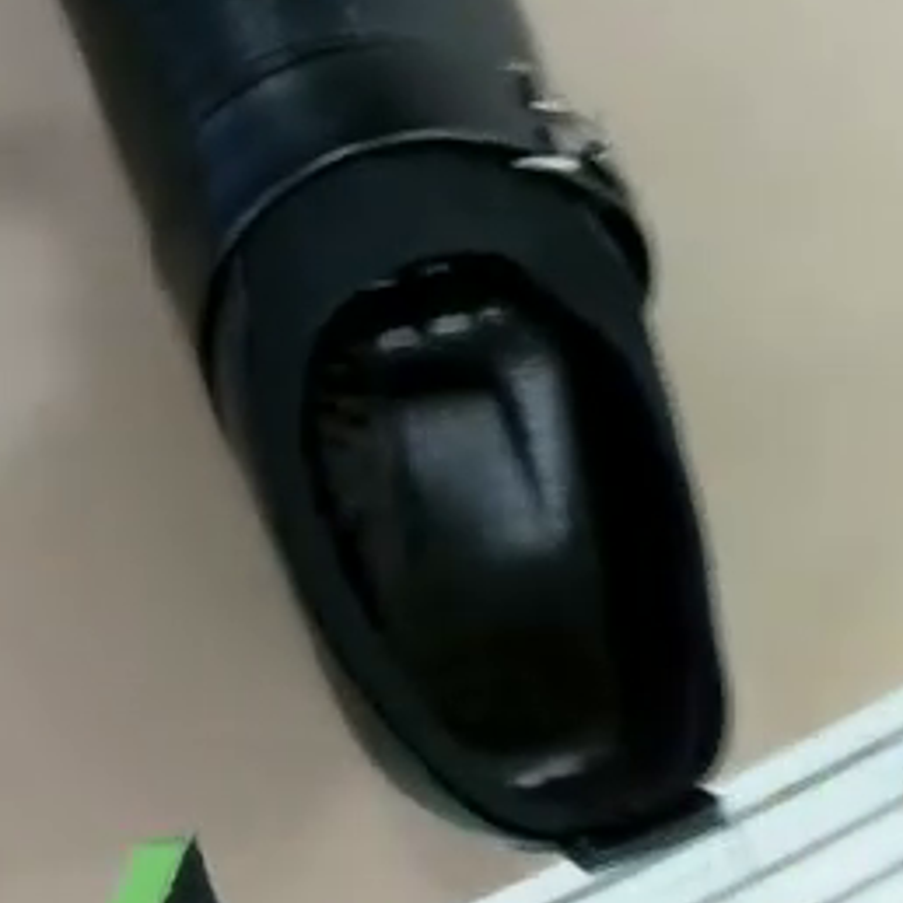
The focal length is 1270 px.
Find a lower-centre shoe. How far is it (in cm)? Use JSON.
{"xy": [393, 239], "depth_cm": 17.1}
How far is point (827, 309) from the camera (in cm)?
30.7
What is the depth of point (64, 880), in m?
0.267
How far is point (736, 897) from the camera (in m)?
0.493
